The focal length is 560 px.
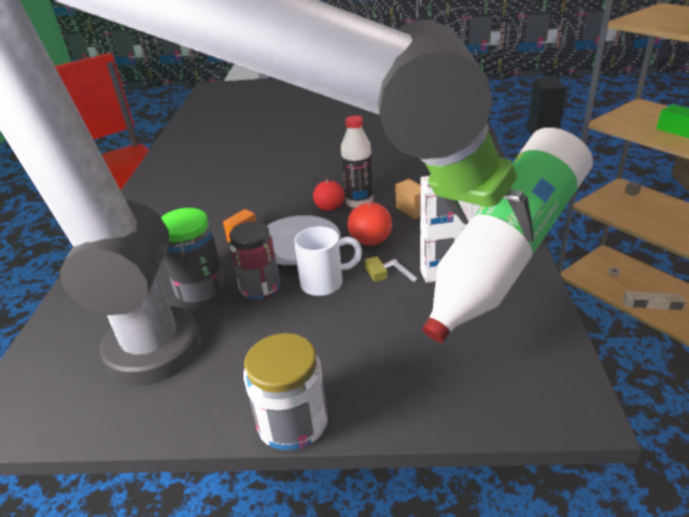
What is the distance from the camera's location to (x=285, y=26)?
1.656ft

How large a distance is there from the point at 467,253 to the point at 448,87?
0.23 m

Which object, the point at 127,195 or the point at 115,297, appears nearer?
the point at 115,297

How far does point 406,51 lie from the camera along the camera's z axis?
0.52 meters

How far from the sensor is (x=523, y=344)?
30.89 inches

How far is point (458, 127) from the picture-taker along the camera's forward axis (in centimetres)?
52.9

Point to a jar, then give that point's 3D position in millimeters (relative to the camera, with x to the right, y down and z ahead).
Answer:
(285, 391), at (-64, 145, 612)

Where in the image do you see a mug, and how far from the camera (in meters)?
[323, 262], 0.867 meters

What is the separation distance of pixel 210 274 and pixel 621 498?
50.22 inches

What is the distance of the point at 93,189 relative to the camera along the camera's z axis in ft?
2.10

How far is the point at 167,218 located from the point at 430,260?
1.358 feet

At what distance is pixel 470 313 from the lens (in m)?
0.67

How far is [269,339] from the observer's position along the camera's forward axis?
2.170 ft

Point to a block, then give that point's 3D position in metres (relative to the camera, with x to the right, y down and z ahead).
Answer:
[376,268], at (0.052, 0.017, 0.919)

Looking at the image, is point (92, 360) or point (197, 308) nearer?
point (92, 360)

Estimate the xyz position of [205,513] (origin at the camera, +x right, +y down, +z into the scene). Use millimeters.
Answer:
(-382, 697, 1541)

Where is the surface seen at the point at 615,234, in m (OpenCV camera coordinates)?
(1.183, -0.106, 2.458)

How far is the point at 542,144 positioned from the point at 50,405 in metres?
0.73

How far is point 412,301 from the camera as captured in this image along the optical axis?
0.88m

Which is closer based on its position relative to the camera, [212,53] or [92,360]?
[212,53]
